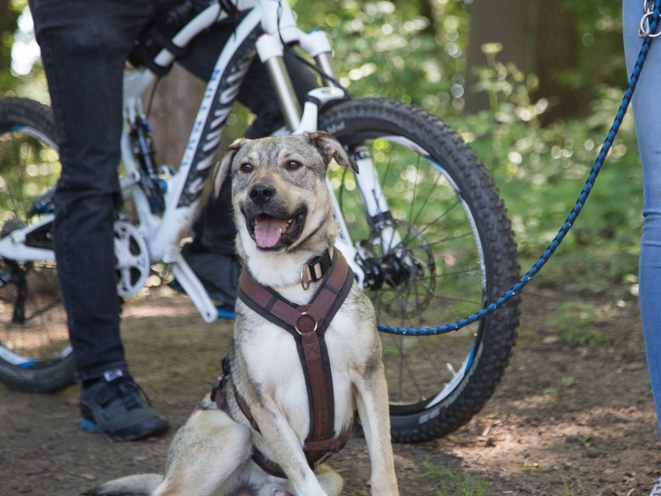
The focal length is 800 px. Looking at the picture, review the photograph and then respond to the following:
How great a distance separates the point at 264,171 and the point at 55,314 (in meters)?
2.37

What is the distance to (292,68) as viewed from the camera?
3.51 metres

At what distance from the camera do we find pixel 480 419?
11.5 feet

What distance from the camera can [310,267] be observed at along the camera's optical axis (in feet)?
8.67

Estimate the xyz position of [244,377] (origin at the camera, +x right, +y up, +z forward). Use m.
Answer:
(-0.28, -0.42, 2.64)

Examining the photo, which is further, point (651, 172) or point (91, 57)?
point (91, 57)

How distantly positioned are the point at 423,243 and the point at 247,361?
1.10 meters

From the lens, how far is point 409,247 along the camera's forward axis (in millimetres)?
3343

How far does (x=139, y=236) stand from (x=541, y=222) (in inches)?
158

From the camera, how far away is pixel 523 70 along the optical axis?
10654mm

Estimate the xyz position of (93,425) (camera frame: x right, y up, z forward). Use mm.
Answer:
(-1071, -801, 3628)

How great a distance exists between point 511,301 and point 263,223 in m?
1.03

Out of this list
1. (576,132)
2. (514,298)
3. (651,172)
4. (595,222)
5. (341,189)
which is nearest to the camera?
(651,172)

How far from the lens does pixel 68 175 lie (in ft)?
11.6

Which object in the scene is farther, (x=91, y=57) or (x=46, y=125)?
(x=46, y=125)

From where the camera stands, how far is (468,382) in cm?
311

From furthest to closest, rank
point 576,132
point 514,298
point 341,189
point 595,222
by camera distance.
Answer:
point 576,132
point 595,222
point 341,189
point 514,298

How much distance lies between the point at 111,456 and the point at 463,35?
1558 centimetres

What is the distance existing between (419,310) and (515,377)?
3.12 feet

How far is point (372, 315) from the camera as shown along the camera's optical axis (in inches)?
104

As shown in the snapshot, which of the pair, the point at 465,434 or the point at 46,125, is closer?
the point at 465,434

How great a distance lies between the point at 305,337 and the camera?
250 cm

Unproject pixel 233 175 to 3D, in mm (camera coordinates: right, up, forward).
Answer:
(-350, 264, 2917)
